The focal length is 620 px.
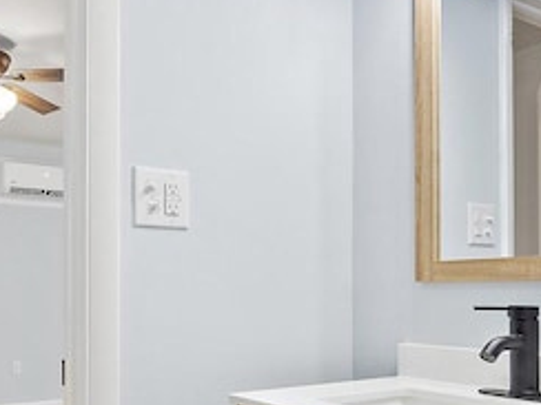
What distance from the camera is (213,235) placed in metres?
1.46

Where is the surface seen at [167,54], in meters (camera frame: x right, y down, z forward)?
(-0.24, -0.32, 1.43)

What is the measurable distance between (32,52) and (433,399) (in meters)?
2.98

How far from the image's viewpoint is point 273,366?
155 cm

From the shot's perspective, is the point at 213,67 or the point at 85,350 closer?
the point at 85,350

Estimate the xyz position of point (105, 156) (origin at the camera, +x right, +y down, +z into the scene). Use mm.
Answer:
(-343, -96, 1269)

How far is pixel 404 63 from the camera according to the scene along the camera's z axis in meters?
1.75

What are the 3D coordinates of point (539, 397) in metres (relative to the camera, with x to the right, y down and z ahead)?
(0.51, 0.39, 1.33)

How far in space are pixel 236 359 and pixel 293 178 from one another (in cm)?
49

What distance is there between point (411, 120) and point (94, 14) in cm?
83

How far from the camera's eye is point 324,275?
5.61 ft

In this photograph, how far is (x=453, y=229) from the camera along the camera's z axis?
5.30 ft

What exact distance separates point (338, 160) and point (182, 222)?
561mm

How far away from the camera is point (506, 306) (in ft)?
4.82

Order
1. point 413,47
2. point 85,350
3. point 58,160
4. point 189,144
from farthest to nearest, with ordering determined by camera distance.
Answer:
point 58,160 > point 413,47 > point 189,144 > point 85,350

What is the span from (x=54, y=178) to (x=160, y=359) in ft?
14.2

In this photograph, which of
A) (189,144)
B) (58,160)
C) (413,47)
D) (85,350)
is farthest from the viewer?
(58,160)

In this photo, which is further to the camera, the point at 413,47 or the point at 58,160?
the point at 58,160

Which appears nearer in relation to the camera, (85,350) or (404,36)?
(85,350)

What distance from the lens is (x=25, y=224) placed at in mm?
5173

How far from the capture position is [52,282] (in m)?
5.20

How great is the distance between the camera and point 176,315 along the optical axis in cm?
136

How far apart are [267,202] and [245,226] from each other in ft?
0.32
